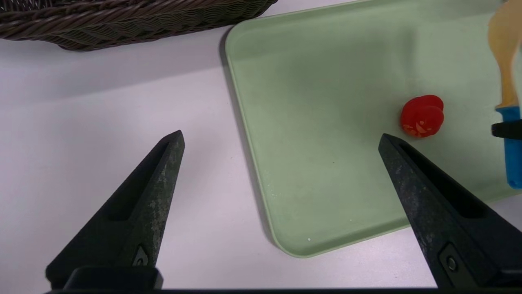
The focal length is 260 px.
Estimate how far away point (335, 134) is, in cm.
30.0
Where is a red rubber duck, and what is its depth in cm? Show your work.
Position in the image: (421, 115)
Edge pixels: (422, 96), (422, 137)
Span in the image = 137 - 96 = 41 px
Physical span ≈ 4.6 cm
Distance = focal length * physical span / span in the image = 260 * 4.6 / 41 = 29.2 cm
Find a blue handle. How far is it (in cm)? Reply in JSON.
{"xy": [515, 158], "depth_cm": 19.2}
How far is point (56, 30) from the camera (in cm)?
19.6
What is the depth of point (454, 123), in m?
0.315
